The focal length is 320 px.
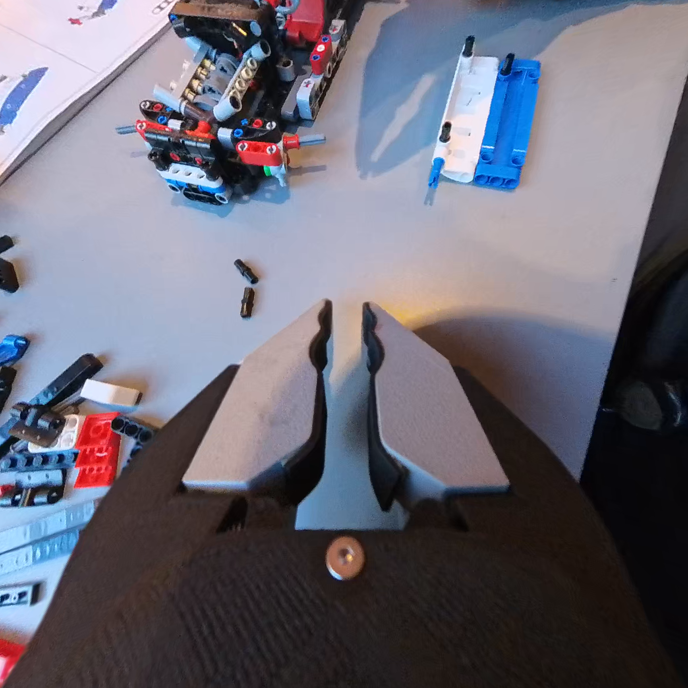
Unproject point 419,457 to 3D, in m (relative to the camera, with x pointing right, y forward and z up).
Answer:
(0.016, 0.070, -0.024)

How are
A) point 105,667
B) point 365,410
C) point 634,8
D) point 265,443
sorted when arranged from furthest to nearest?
point 634,8
point 365,410
point 265,443
point 105,667

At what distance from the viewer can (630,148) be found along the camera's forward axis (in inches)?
6.72

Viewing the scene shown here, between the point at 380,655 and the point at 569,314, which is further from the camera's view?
the point at 569,314

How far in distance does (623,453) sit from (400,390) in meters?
0.13

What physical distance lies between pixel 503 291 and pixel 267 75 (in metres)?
0.18

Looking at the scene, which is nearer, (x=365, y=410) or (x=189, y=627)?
(x=189, y=627)

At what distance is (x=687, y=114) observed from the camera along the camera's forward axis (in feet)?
0.73

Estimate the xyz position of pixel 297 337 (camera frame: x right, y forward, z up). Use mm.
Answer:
(-15, 107, 2)

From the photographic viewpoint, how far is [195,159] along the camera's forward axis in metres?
0.17

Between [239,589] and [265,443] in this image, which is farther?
[265,443]

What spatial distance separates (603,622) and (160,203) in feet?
0.81

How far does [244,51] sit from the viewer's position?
174 millimetres

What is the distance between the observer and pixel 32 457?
0.16 m

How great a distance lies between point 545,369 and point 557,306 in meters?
0.03

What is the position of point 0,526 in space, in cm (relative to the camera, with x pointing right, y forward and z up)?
(-15.9, 15.3, -8.4)

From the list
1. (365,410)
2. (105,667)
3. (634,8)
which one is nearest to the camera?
(105,667)

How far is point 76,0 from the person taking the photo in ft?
0.84

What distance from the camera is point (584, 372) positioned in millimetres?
144

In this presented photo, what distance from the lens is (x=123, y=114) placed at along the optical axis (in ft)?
0.72

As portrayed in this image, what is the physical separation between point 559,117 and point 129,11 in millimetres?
329

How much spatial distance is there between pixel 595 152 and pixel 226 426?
23.1 centimetres

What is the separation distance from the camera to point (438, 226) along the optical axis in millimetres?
171
